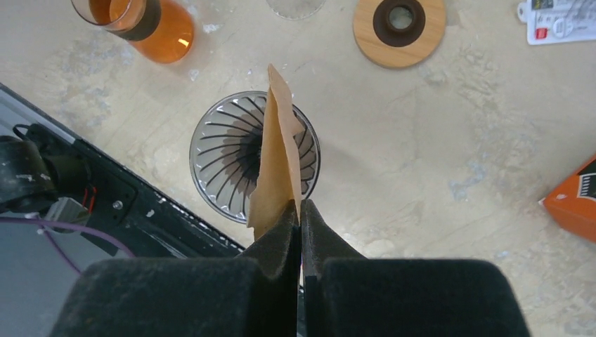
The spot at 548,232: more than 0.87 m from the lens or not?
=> No.
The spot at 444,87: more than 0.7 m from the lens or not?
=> No.
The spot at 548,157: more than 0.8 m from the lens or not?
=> No.
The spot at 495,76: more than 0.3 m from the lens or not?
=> Yes.
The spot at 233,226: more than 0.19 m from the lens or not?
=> Yes.
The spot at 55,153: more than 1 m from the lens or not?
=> No.
